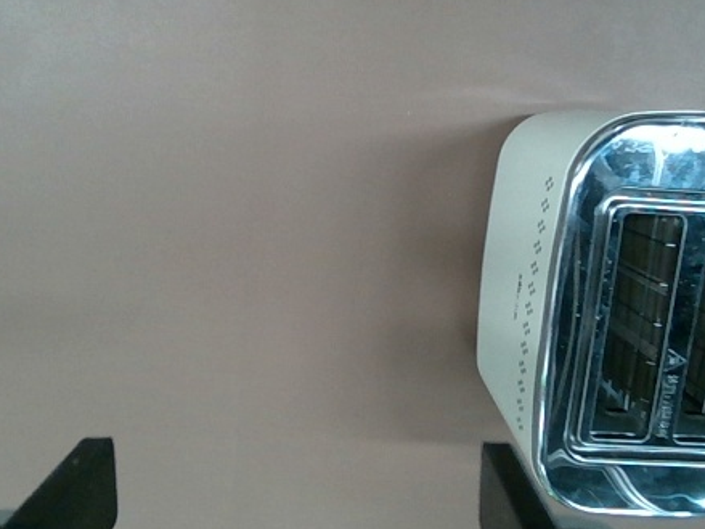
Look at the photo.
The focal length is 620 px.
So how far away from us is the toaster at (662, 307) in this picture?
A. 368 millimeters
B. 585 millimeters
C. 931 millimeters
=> A
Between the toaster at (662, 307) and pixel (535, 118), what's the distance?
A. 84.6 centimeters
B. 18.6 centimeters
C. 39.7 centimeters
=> B
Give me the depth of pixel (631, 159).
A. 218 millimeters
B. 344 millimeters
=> B
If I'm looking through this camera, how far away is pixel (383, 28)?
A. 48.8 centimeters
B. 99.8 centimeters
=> A
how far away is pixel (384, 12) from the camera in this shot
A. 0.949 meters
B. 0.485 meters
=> B
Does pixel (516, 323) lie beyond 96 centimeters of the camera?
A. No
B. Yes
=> A
